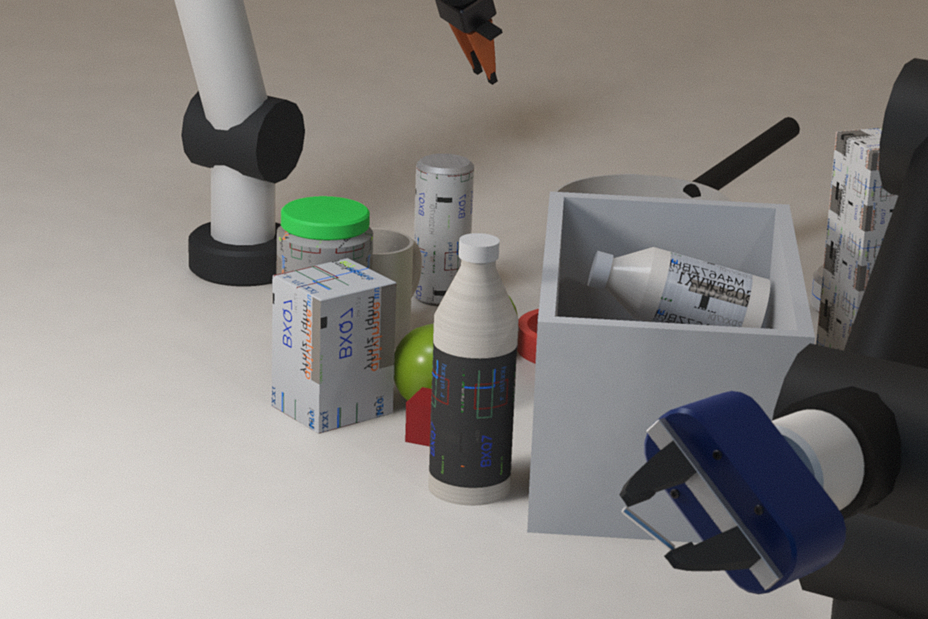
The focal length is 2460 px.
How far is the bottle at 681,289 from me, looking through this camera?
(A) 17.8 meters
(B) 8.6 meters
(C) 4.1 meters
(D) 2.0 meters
(D)
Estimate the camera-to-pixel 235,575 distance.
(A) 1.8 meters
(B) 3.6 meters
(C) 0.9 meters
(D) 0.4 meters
(A)
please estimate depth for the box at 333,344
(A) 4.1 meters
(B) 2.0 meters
(B)
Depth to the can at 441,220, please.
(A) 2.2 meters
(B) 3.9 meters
(A)
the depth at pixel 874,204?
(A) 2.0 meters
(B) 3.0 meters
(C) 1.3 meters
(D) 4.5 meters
(A)
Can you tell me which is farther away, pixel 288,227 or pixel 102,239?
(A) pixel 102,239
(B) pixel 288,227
(A)
